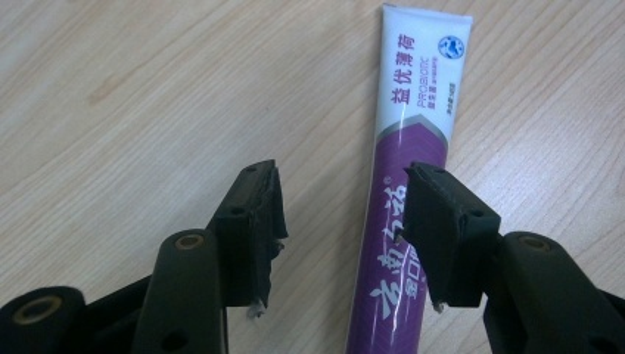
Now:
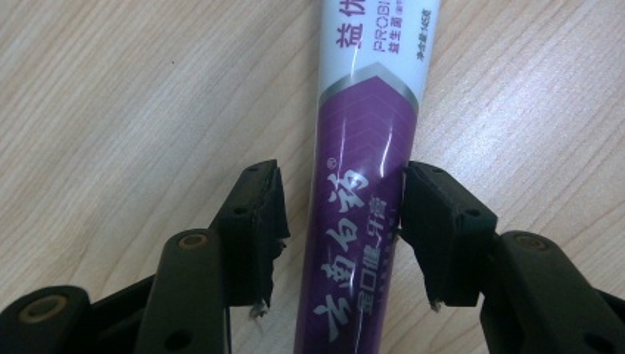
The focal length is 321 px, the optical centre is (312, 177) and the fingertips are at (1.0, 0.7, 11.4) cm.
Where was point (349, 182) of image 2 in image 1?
[400, 194]
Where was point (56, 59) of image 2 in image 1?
[183, 102]
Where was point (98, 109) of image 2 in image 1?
[206, 138]
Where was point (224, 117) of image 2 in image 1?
[301, 149]
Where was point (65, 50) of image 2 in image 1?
[190, 97]
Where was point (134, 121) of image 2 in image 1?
[233, 148]
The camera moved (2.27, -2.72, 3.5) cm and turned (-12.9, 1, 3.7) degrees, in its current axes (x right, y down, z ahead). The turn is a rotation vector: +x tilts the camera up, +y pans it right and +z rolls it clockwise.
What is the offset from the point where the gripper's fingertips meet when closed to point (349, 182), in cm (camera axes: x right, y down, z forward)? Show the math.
In image 1: (400, 194)
Lens distortion: small
With the camera's turn undone = (400, 194) rotated by (12.9, -1, -3.7) degrees = (394, 116)
Parallax in y = 116 − 182 = -66 px
Pixels from centre = 116 − 177 = -61 px
Depth = (focal length × move down − pixels from centre × move ahead) ÷ parallax = (321 × (-2.72) − (-61) × 3.5) ÷ (-66) = (-873.12 − (-213.5)) ÷ (-66) = -659.62 ÷ (-66) = 10.0 cm
Right of the camera = (x − centre x) × depth ÷ focal length = (349 − 312) × 10.0 ÷ 321 = 1.2 cm
Down from the camera = (y − centre y) × depth ÷ focal length = (182 − 177) × 10.0 ÷ 321 = 0.2 cm
From the fingertips = (right, down, depth) − fingertips = (1.2, 0.2, 10.0) − (1.0, 0.7, 11.4) = (0.2, -0.5, -1.4) cm
Between the fingers? yes
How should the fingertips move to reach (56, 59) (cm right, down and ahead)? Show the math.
In image 1: (183, 102)
Lens distortion: small
With the camera's turn undone = (183, 102) rotated by (12.9, -1, -3.7) degrees = (158, 29)
Parallax in x = 158 − 56 = 102 px
Pixels from centre = 158 − 312 = -154 px
Depth = (focal length × move right − pixels from centre × move ahead) ÷ parallax = (321 × 2.27 − (-154) × 3.5) ÷ 102 = (728.67 − (-539)) ÷ 102 = 1267.67 ÷ 102 = 12.4 cm
Right of the camera = (x − centre x) × depth ÷ focal length = (56 − 312) × 12.4 ÷ 321 = -9.9 cm
Down from the camera = (y − centre y) × depth ÷ focal length = (59 − 177) × 12.4 ÷ 321 = -4.6 cm
From the fingertips = (right, down, depth) − fingertips = (-9.9, -4.6, 12.4) − (1.0, 0.7, 11.4) = (-10.9, -5.3, 1.0) cm
Between the fingers? no
